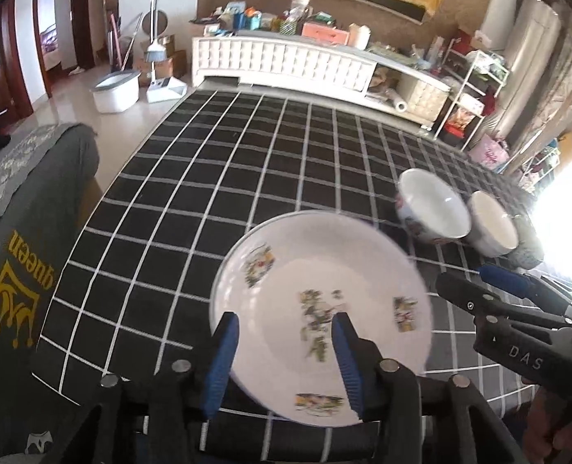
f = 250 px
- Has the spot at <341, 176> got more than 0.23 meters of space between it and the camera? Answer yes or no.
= Yes.
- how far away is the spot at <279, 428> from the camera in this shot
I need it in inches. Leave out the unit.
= 6.1
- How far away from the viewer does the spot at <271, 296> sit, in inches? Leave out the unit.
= 8.0
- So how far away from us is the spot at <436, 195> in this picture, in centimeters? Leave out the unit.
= 31.0
